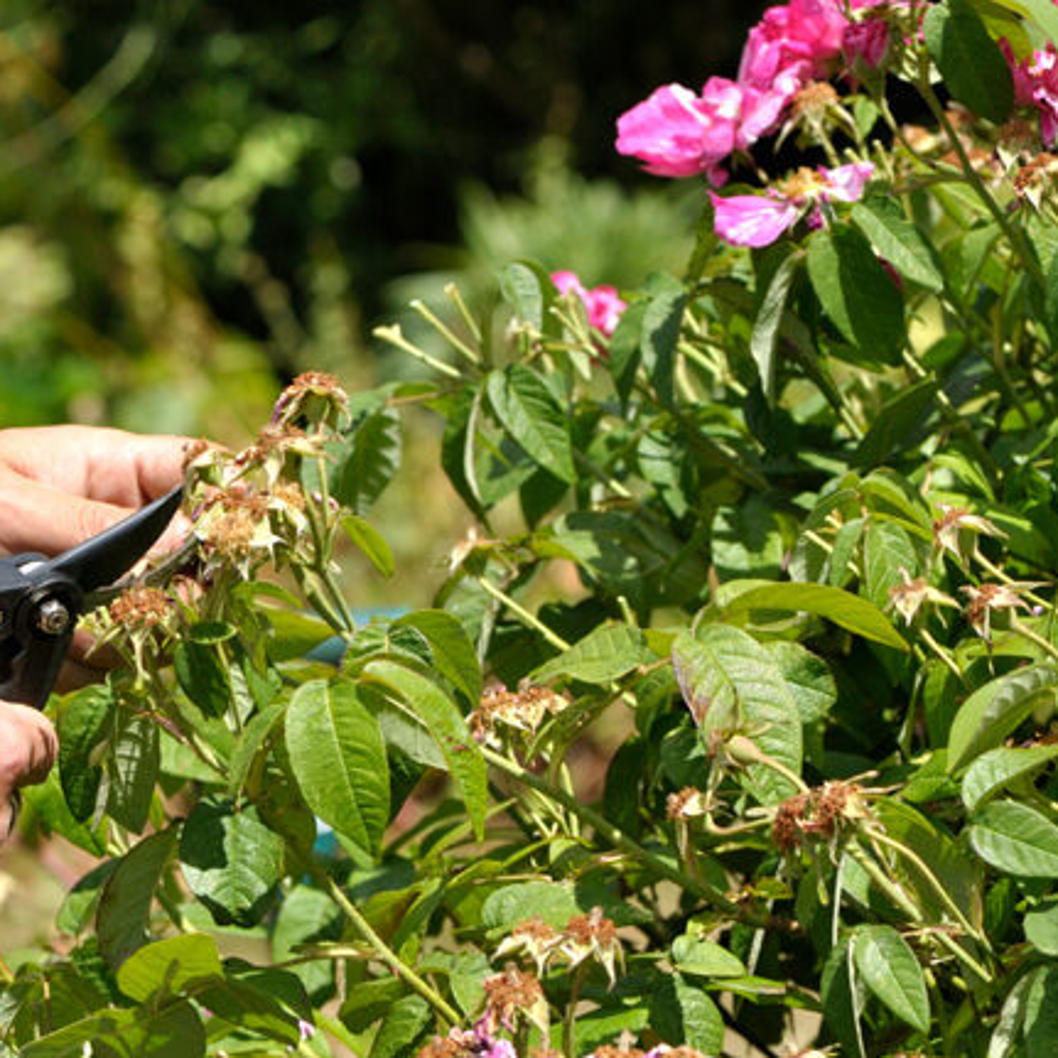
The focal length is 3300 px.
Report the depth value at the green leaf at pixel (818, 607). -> About 94.8cm
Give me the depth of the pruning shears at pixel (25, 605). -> About 105.1cm
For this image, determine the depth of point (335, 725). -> About 91.4cm
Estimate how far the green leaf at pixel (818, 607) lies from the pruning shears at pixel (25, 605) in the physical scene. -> About 25.3cm
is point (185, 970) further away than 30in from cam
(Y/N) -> Y
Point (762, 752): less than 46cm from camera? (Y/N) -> N
